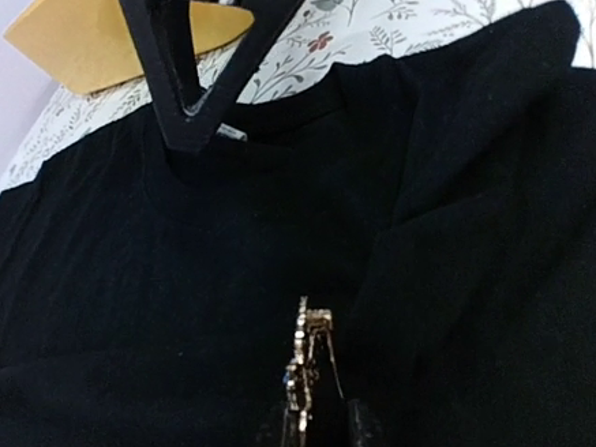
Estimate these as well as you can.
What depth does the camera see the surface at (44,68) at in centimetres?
roughly 42.0 centimeters
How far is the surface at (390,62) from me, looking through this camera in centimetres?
roughly 21.0 centimeters
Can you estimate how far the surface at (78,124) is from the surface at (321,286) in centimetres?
roughly 36.7 centimeters
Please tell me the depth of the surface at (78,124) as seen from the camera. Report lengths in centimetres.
roughly 42.9 centimeters
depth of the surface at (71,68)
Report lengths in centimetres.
roughly 40.6 centimeters
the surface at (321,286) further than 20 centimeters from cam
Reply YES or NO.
NO
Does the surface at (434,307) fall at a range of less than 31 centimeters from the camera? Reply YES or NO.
YES
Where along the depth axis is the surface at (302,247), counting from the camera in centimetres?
roughly 18.6 centimeters
